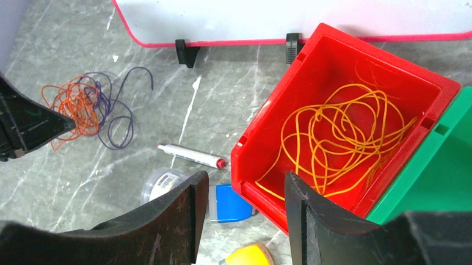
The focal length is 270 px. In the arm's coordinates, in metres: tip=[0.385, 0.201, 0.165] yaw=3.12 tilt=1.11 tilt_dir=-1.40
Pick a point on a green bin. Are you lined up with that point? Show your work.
Green bin: pixel (453, 178)
Where the gripper would land, going straight down: (303, 189)
Offset right in the picture ≈ 0.140 m
Offset up in the picture ≈ 0.008 m
Picture right, in the arm's axes = (cos(yaw), sin(yaw)) = (cos(3.12), sin(3.12)) = (-1.000, 0.022)
Picture up, in the arm's axes = (-sin(yaw), cos(yaw)) = (-0.022, -1.000)
Move = offset right × picture right + offset up × picture up = 0.140 × (-1.000, 0.022) + 0.008 × (-0.022, -1.000) = (-0.140, -0.005) m
Goal = tip + move = (0.385, 0.201) + (-0.140, -0.005) = (0.245, 0.196) m
Distance to move = √((-0.140)² + (-0.005)²) = 0.140 m
Lined up (within 0.02 m)? 0.140 ≥ 0.02, so no
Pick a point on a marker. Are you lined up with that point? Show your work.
Marker: pixel (212, 161)
Where the gripper would land, going straight down: (303, 189)
Offset right in the picture ≈ -0.109 m
Offset up in the picture ≈ 0.035 m
Picture right, in the arm's axes = (cos(yaw), sin(yaw)) = (cos(3.12), sin(3.12)) = (-1.000, 0.022)
Picture up, in the arm's axes = (-sin(yaw), cos(yaw)) = (-0.022, -1.000)
Move = offset right × picture right + offset up × picture up = -0.109 × (-1.000, 0.022) + 0.035 × (-0.022, -1.000) = (0.108, -0.037) m
Goal = tip + move = (0.385, 0.201) + (0.108, -0.037) = (0.493, 0.164) m
Distance to move = √(0.108² + (-0.037)²) = 0.114 m
Lined up (within 0.02 m)? 0.114 ≥ 0.02, so no
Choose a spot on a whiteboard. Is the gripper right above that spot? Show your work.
Whiteboard: pixel (212, 22)
Where the gripper would land, going straight down: (303, 189)
Offset right in the picture ≈ -0.090 m
Offset up in the picture ≈ 0.193 m
Picture right, in the arm's axes = (cos(yaw), sin(yaw)) = (cos(3.12), sin(3.12)) = (-1.000, 0.022)
Picture up, in the arm's axes = (-sin(yaw), cos(yaw)) = (-0.022, -1.000)
Move = offset right × picture right + offset up × picture up = -0.090 × (-1.000, 0.022) + 0.193 × (-0.022, -1.000) = (0.086, -0.195) m
Goal = tip + move = (0.385, 0.201) + (0.086, -0.195) = (0.471, 0.006) m
Distance to move = √(0.086² + (-0.195)²) = 0.213 m
Lined up (within 0.02 m)? 0.213 ≥ 0.02, so no
